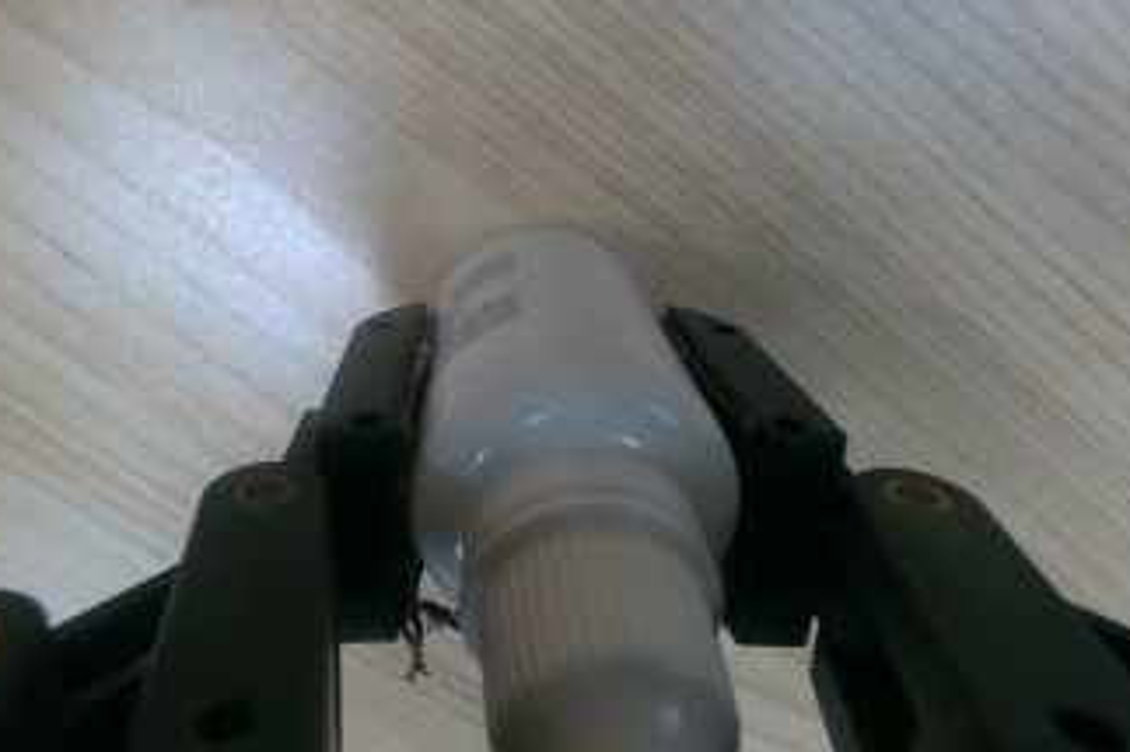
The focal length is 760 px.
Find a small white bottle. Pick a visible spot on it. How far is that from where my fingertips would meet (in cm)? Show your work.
Where the fingertips would meet: pixel (527, 379), depth ≈ 11.2 cm
Small white bottle: pixel (568, 424), depth ≈ 7.0 cm
Forward = object depth − fingertip depth = 7.0 − 11.2 = -4.2 cm
Right of the fingertips ≈ 0.0 cm
Down from the fingertips ≈ 0.2 cm
Straight-line distance = √(forward² + right² + down²) = √((-4.2)² + 0.0² + 0.2²) = 4.2 cm
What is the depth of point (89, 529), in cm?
13.2
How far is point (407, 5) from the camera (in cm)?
10.0
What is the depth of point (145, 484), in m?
0.128
